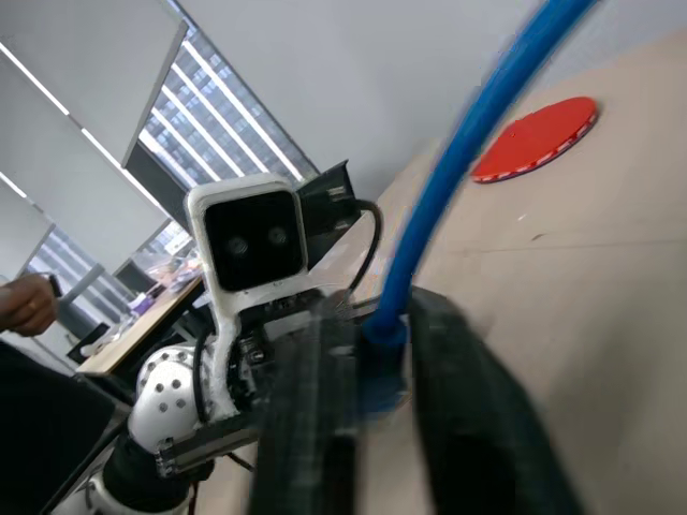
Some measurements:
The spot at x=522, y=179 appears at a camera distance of 46.0cm.
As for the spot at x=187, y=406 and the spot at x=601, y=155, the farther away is the spot at x=601, y=155.
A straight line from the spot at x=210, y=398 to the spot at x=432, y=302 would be 21.8cm long.
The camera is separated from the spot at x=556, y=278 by 30.6cm.
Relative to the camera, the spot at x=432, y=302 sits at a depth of 8.4cm.
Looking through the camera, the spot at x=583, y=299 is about 27.3cm away.
